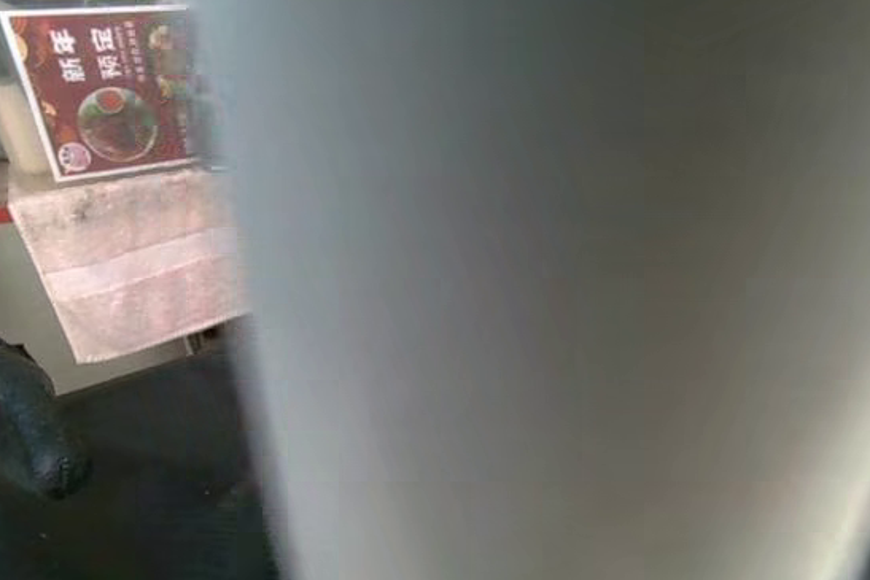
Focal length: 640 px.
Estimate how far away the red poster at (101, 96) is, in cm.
60.1
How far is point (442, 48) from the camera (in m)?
0.04
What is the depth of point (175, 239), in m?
0.72
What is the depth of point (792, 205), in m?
0.04
